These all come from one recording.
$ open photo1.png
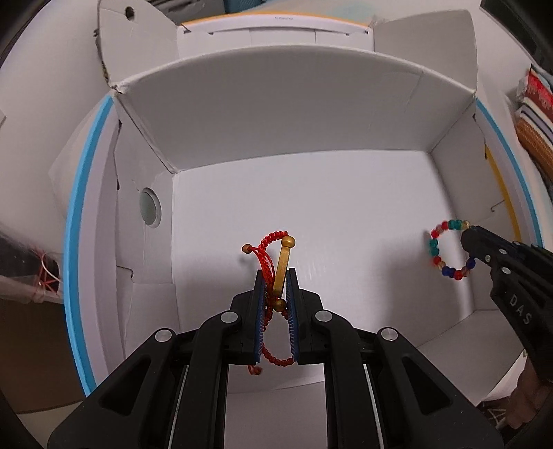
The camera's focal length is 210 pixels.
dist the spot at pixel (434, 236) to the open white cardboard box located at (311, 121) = 174 mm
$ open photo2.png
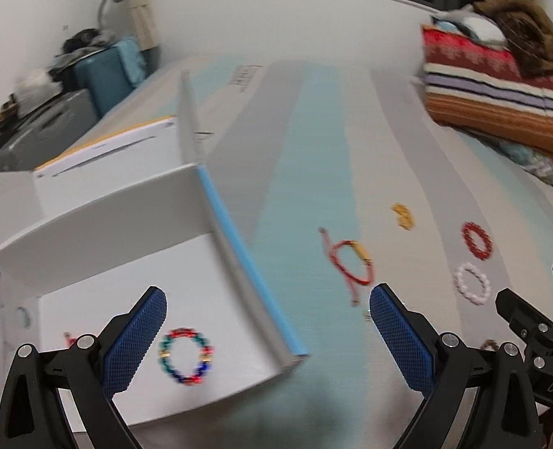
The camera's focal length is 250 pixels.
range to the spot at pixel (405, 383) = 218 mm
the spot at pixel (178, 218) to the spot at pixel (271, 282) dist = 145 mm
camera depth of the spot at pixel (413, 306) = 282 mm
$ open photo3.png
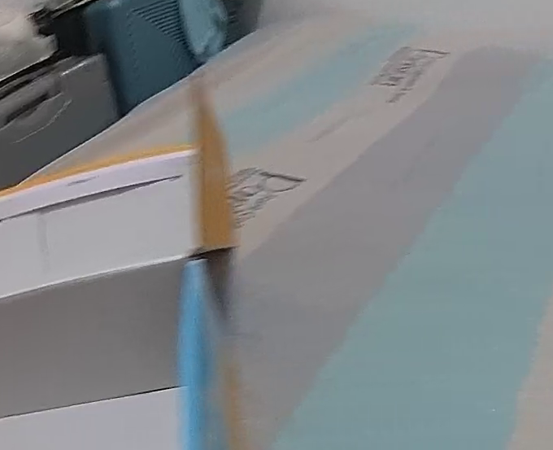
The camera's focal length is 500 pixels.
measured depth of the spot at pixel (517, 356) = 356 mm
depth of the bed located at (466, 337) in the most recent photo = 384 mm
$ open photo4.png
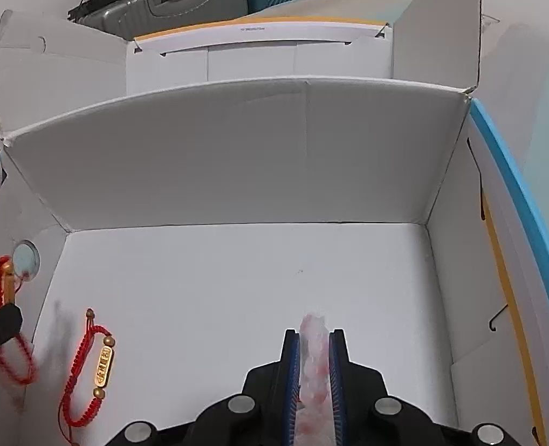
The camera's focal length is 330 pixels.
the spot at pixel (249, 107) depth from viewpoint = 181 mm
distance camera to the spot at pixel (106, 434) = 168 mm
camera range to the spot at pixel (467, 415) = 139 mm
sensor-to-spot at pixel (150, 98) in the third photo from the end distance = 778 mm
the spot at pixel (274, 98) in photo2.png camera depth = 750 mm
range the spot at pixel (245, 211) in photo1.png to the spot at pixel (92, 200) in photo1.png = 130 mm
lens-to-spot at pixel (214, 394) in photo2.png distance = 217 mm
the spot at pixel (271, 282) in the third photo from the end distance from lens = 309 mm
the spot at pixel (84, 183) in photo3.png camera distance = 544 mm
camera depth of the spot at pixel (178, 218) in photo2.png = 312 mm
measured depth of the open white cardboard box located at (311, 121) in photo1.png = 167 mm
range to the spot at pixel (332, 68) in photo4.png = 366 mm
